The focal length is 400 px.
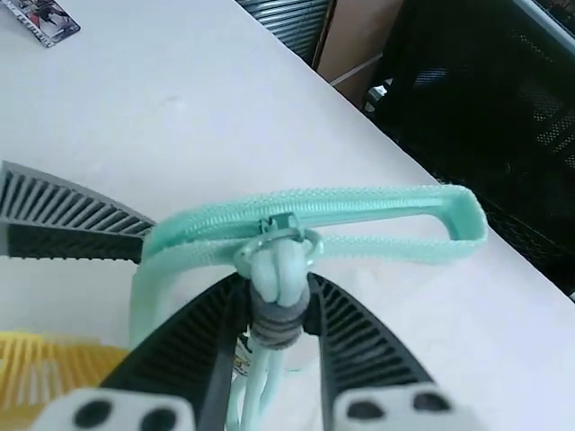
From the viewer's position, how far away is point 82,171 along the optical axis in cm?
35.8

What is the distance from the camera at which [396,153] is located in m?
0.520

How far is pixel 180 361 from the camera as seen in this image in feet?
0.291

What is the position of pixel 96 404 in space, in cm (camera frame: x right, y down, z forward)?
(-3.6, 3.4, 7.3)

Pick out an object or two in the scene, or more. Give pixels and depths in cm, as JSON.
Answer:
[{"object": "slider", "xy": [283, 225], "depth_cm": 11.9}, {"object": "small card", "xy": [40, 18], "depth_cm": 42.3}]

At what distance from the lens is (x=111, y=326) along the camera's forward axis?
0.295 metres

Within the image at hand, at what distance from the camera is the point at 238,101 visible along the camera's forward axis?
1.565 ft

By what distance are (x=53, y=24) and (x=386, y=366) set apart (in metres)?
0.499

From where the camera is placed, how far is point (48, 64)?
1.352 ft

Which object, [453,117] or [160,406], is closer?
[160,406]

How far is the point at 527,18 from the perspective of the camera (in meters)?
0.413

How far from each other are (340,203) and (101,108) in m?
0.364

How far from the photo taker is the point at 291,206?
0.121 metres

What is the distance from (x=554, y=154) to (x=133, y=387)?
57.5cm

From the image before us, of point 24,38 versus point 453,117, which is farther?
point 453,117

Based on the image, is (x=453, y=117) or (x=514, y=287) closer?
(x=514, y=287)

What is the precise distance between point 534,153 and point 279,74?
35.0cm

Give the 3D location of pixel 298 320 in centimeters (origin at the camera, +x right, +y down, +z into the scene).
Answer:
(0.1, 3.0, 11.7)
